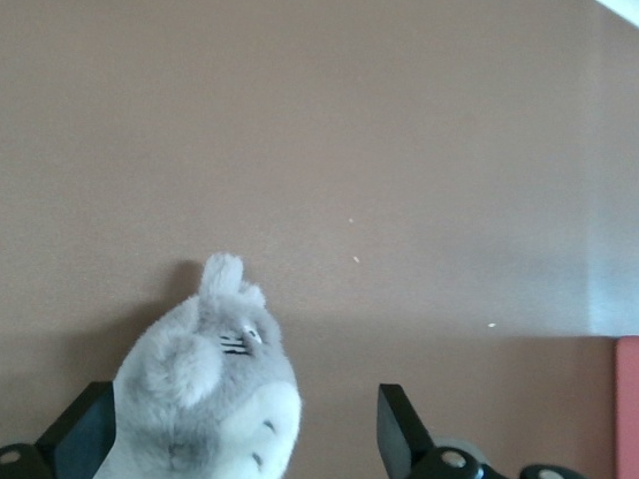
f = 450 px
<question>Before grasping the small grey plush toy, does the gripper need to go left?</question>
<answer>Yes</answer>
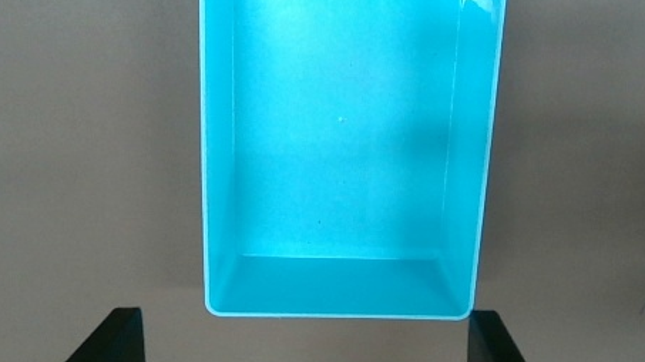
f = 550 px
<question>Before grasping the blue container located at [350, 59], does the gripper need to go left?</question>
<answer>No</answer>
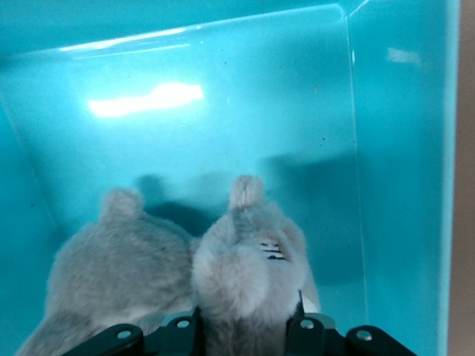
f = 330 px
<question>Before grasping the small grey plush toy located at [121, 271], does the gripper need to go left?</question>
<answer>Yes</answer>
